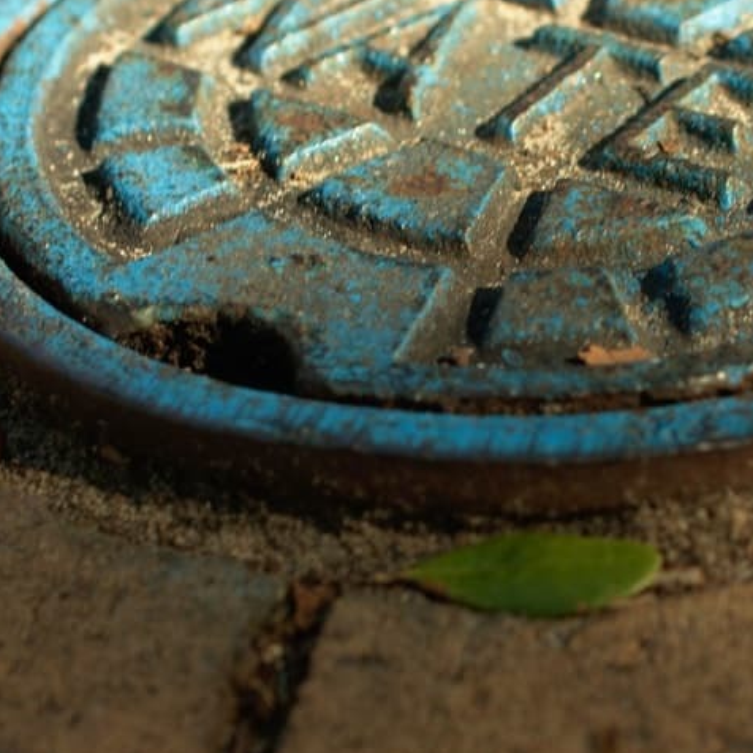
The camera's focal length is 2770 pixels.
Operator: Judging from the image, how far is the spot at pixel (571, 208) from the paving brick seen at (684, 739)?
[1] 11cm
[2] 6cm
[3] 3cm
[4] 21cm
Robot: 1
Operator: i need the depth for the green leaf seen at (537, 573)
[1] 43cm
[2] 82cm
Robot: 1
Operator: Which is nearest the camera out of the spot at pixel (571, 208) and the paving brick seen at (684, 739)?
[1] the paving brick seen at (684, 739)
[2] the spot at pixel (571, 208)
Robot: 1
